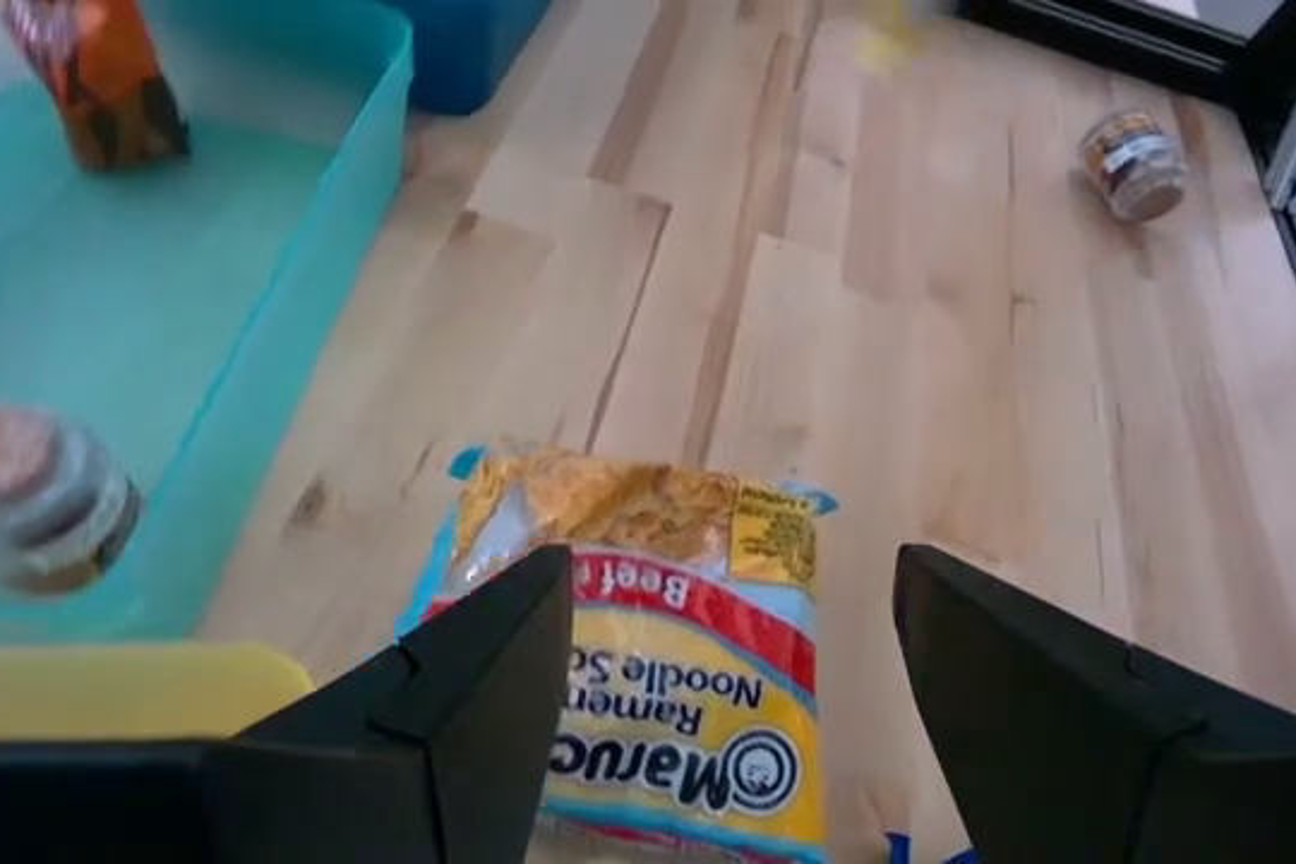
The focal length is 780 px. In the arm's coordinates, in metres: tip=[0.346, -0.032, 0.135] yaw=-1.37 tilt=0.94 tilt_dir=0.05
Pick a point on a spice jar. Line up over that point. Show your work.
Spice jar: pixel (20, 490)
Spot straight below the gripper: (624, 739)
Gap right in the picture ≈ -0.152 m
Gap up in the picture ≈ 0.048 m
Picture right, in the arm's axes = (cos(yaw), sin(yaw)) = (cos(-1.37), sin(-1.37)) = (0.199, -0.980)
Picture up, in the arm's axes = (-sin(yaw), cos(yaw)) = (0.980, 0.199)
Move = gap right × picture right + gap up × picture up = -0.152 × (0.199, -0.980) + 0.048 × (0.980, 0.199) = (0.017, 0.159) m
Goal = tip + move = (0.346, -0.032) + (0.017, 0.159) = (0.363, 0.127) m
Length of the move = √(0.017² + 0.159²) = 0.160 m
Lined up already (within 0.02 m)? 0.160 ≥ 0.02, so no
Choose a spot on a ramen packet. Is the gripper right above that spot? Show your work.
Ramen packet: pixel (82, 37)
Spot straight below the gripper: (624, 739)
Gap right in the picture ≈ -0.203 m
Gap up in the picture ≈ 0.222 m
Picture right, in the arm's axes = (cos(yaw), sin(yaw)) = (cos(-1.37), sin(-1.37)) = (0.199, -0.980)
Picture up, in the arm's axes = (-sin(yaw), cos(yaw)) = (0.980, 0.199)
Move = gap right × picture right + gap up × picture up = -0.203 × (0.199, -0.980) + 0.222 × (0.980, 0.199) = (0.177, 0.243) m
Goal = tip + move = (0.346, -0.032) + (0.177, 0.243) = (0.523, 0.211) m
Length of the move = √(0.177² + 0.243²) = 0.301 m
Lined up (within 0.02 m)? 0.301 ≥ 0.02, so no
